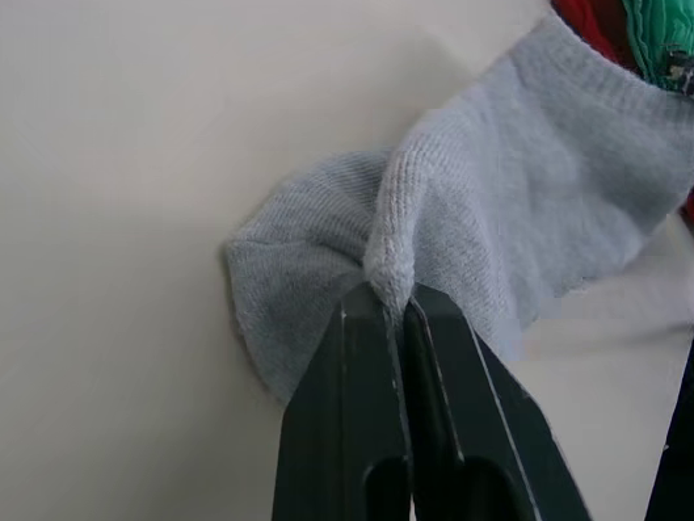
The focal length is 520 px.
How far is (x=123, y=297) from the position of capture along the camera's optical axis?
10.2cm

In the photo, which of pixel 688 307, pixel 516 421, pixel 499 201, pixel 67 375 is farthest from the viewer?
pixel 688 307

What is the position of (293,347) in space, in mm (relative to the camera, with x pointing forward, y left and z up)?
(112, 12, -19)

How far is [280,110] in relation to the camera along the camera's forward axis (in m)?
0.140

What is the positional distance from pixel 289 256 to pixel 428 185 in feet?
0.112

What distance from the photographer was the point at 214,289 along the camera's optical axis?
11.4cm

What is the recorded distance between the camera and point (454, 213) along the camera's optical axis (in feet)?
0.366

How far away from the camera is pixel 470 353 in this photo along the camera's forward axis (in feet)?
0.229

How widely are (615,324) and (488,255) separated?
14.3 centimetres

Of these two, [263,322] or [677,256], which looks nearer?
[263,322]

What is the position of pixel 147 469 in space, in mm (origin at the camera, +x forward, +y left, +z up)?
(95, 37, -39)

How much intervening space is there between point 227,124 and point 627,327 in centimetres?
20.0

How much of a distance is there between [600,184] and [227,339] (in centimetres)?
13.5

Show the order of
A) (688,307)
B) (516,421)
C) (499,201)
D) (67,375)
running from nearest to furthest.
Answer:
(516,421)
(67,375)
(499,201)
(688,307)

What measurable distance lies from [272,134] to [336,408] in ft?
0.301

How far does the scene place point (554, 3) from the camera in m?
0.308

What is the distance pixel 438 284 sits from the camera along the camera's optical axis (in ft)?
0.360

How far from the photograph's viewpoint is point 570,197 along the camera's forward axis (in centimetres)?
17.0

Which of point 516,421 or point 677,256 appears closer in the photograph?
point 516,421

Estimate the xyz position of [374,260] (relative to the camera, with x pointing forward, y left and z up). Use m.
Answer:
(0.087, -0.004, 0.000)

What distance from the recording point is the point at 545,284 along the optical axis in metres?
0.162

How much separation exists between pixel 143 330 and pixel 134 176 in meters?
0.033

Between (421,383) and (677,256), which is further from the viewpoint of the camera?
(677,256)
